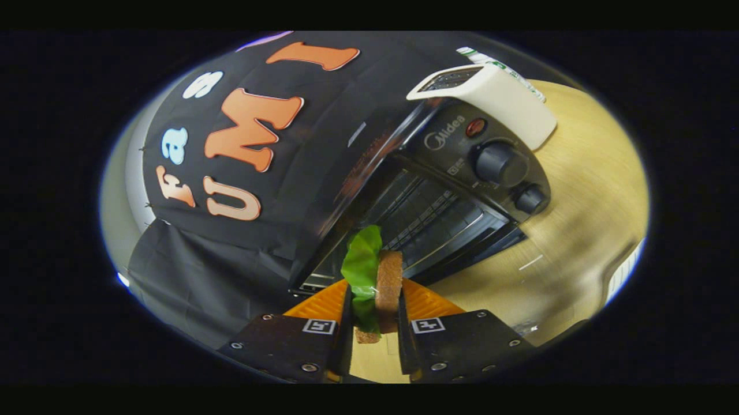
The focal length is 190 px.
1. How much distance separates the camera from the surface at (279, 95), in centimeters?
35.4 cm
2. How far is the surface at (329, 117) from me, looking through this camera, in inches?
17.3 in
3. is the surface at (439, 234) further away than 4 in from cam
Yes
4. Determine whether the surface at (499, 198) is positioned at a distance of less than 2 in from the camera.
No
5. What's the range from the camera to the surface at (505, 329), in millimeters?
51 mm
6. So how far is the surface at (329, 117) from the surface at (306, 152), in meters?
0.142 m
